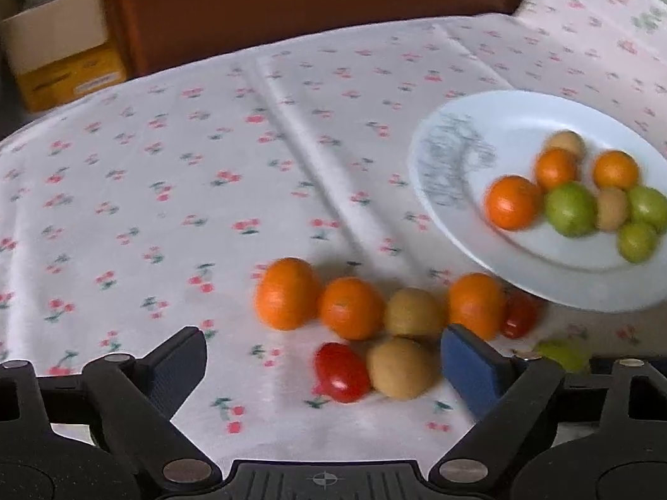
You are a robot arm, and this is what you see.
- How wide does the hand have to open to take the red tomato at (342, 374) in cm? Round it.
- 2 cm
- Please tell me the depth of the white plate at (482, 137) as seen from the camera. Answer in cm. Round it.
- 31 cm
